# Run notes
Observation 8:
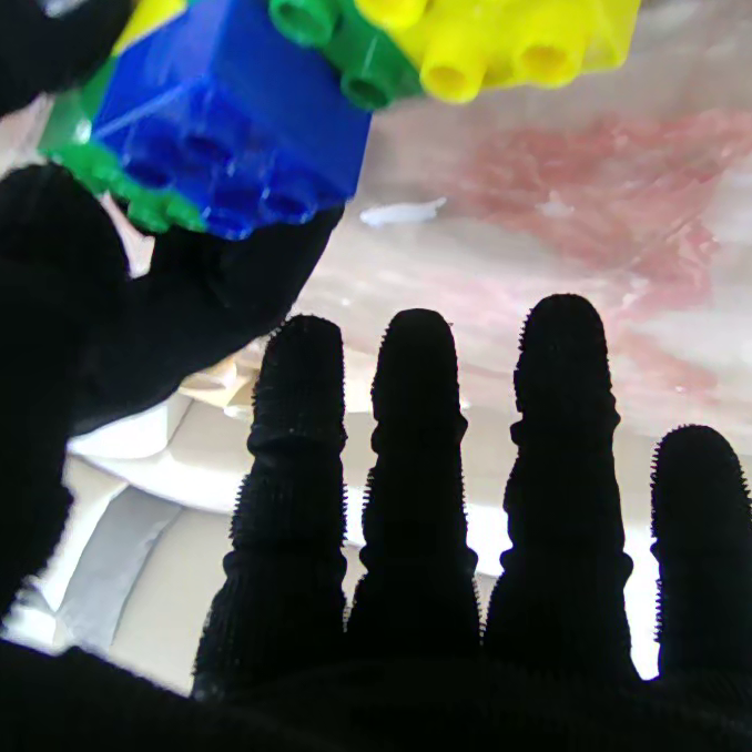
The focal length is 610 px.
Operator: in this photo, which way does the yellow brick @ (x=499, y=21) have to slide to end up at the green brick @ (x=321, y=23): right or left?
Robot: left
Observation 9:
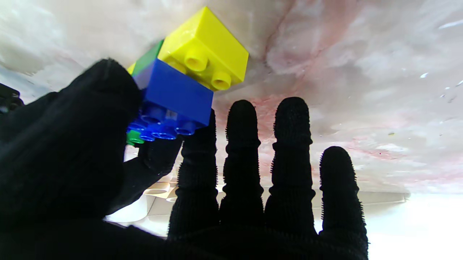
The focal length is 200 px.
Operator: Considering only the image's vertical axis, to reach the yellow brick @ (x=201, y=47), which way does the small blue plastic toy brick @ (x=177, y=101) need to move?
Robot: up
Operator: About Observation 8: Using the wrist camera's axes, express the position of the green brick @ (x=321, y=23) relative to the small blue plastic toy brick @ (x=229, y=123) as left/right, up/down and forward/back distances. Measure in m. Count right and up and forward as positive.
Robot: (0.013, 0.015, 0.000)
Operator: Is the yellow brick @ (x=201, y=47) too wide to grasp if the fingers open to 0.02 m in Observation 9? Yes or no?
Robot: yes
